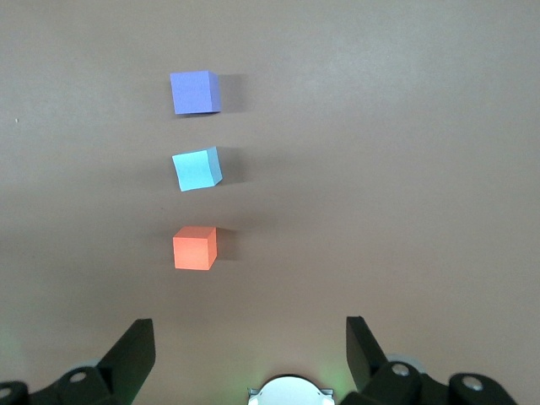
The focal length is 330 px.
To be level with the orange block at (x=194, y=242), the gripper must still advance 40.4 cm.
Lining the jaws up with the blue block at (x=197, y=166) requires a translation of 10.2 cm to the left and 7.7 cm up.
The left/right displacement of the orange block at (x=194, y=242) relative to the tool tip is 12.1 cm to the left.
The distance between the lens and the blue block at (x=197, y=166) is 51.0 cm.
